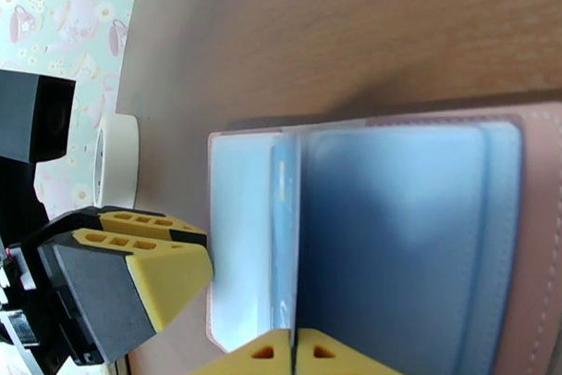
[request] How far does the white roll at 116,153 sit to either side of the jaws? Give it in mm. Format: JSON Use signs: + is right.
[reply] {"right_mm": -186}
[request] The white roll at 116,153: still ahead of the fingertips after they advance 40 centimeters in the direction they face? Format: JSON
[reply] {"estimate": false}
